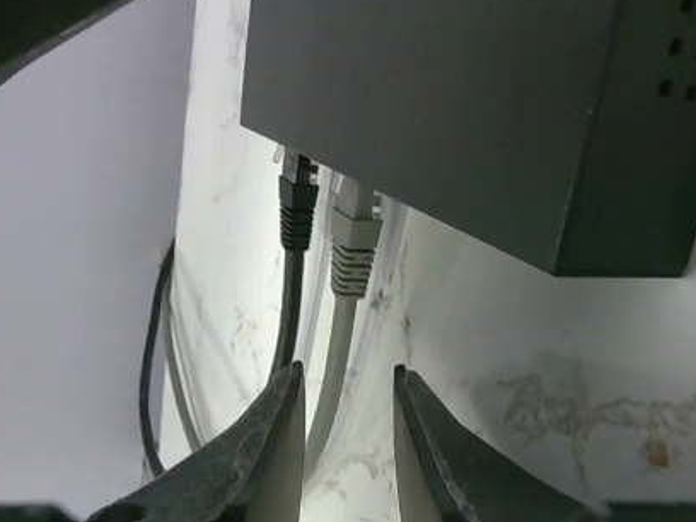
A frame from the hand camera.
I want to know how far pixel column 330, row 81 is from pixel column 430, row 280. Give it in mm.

52

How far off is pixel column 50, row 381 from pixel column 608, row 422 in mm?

503

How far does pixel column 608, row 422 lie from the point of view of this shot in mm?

109

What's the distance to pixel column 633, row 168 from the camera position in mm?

86

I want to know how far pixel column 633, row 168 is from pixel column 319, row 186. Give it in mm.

141

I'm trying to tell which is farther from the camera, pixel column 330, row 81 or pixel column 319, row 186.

pixel column 319, row 186

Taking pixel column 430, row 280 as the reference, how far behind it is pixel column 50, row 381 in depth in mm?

362

